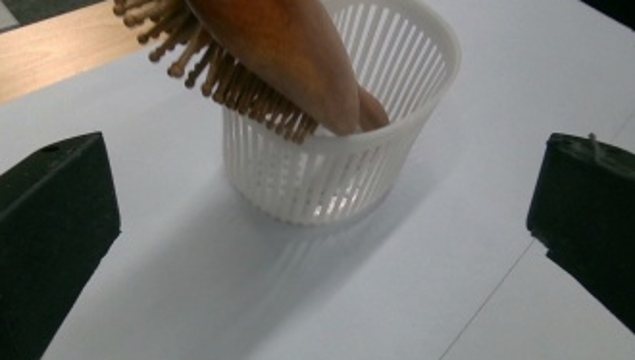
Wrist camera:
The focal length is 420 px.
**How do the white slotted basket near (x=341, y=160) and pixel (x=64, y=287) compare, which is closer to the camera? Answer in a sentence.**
Of pixel (x=64, y=287) and the white slotted basket near (x=341, y=160), the one nearer the lens is pixel (x=64, y=287).

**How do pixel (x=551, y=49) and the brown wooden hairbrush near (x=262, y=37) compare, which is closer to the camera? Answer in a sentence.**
Of the brown wooden hairbrush near (x=262, y=37) and pixel (x=551, y=49), the one nearer the lens is the brown wooden hairbrush near (x=262, y=37).

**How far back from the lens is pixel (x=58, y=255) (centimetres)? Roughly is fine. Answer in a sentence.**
The distance from the camera to pixel (x=58, y=255) is 7 centimetres.

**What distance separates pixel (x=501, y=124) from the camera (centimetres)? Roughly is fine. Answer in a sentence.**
The depth of pixel (x=501, y=124) is 35 centimetres.

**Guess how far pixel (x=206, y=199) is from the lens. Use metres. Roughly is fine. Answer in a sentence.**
The range from the camera to pixel (x=206, y=199) is 0.25 metres.

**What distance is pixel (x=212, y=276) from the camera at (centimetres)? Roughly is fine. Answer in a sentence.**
Along the camera's viewing axis, pixel (x=212, y=276) is 23 centimetres out.

